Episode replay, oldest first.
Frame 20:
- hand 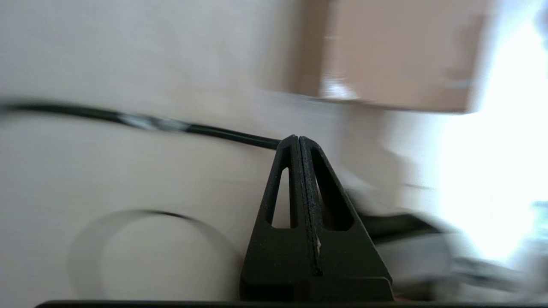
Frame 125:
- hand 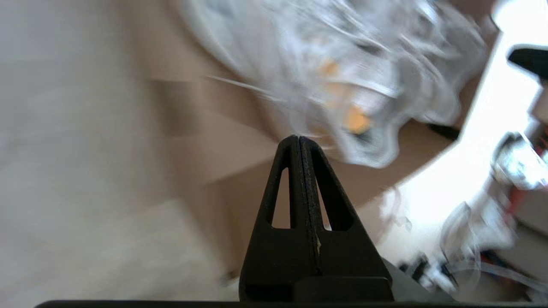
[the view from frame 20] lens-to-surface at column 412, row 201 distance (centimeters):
76.6
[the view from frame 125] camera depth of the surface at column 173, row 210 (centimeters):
32.3
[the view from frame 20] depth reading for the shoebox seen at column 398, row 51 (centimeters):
49.0
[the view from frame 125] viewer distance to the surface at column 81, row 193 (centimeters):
25.5
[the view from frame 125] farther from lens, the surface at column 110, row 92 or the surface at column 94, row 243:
surface at column 94, row 243
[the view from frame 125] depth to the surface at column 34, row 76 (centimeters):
19.9
